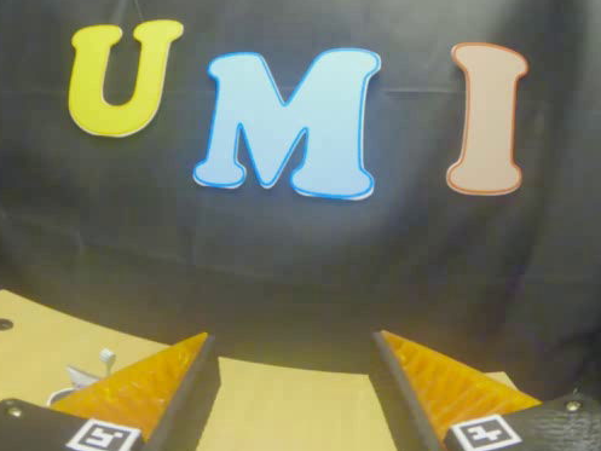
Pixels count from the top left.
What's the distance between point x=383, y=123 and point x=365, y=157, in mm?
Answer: 77
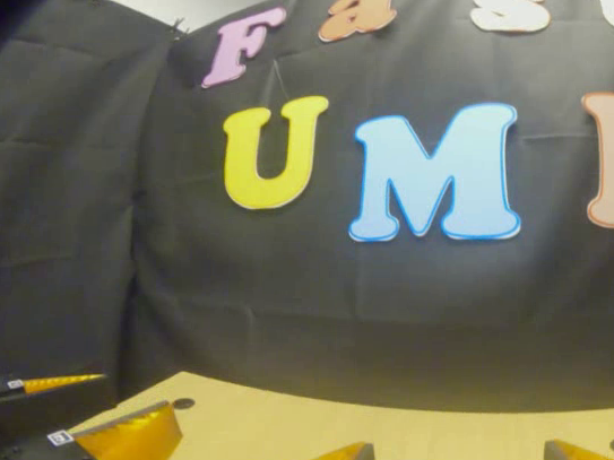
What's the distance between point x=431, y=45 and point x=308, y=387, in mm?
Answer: 974
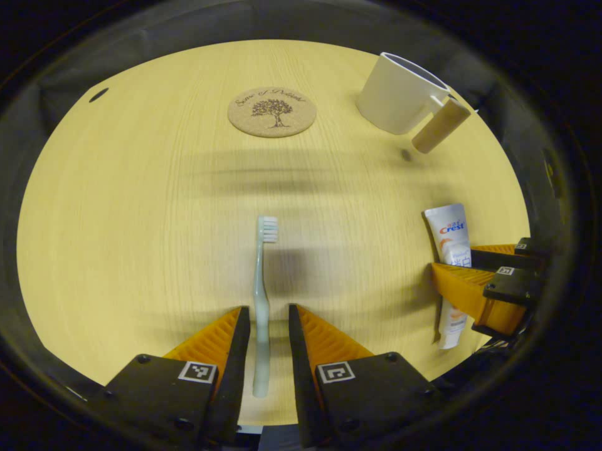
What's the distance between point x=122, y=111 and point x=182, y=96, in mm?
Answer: 110
